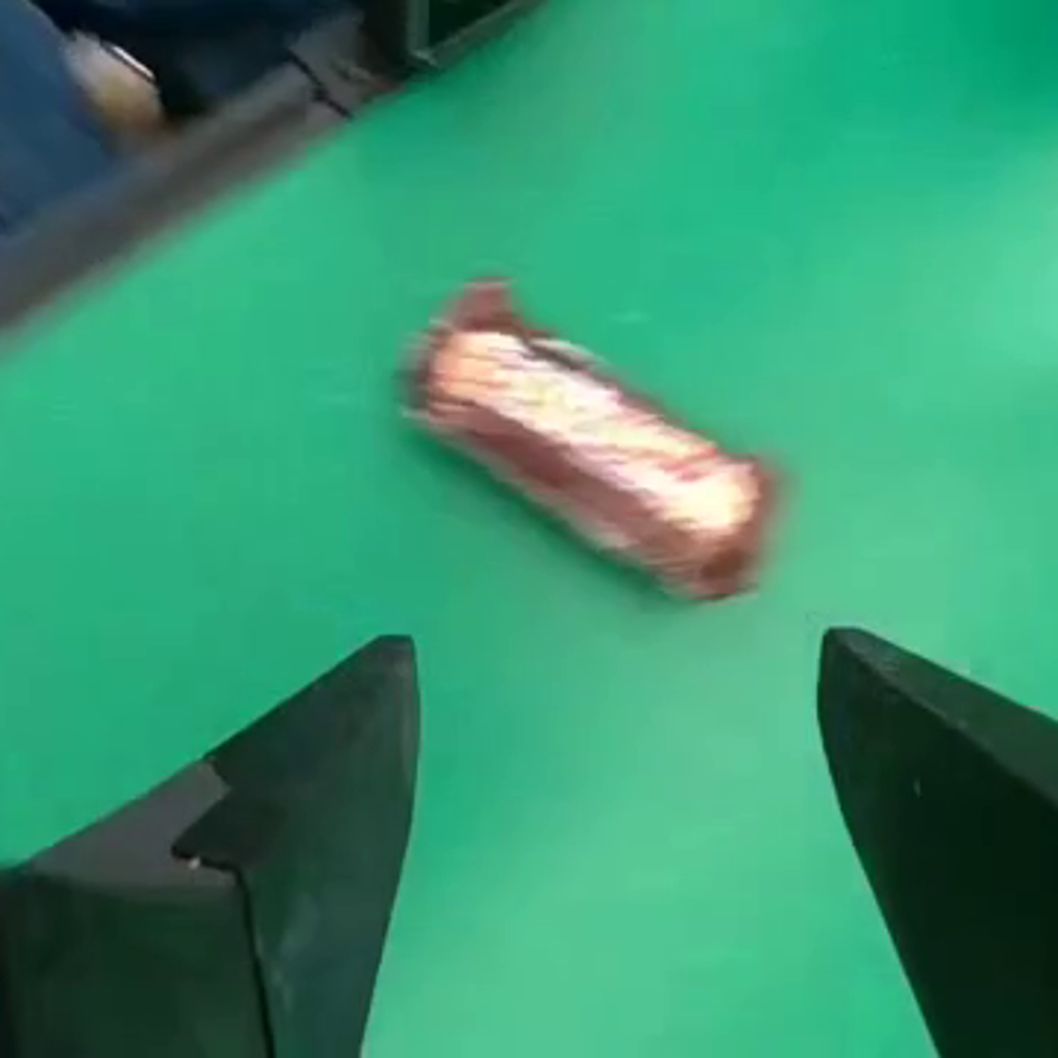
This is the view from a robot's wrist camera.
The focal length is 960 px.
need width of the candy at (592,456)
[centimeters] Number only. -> 3.6
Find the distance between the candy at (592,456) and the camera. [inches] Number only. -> 8.7
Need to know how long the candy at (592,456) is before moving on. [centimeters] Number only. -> 9.7
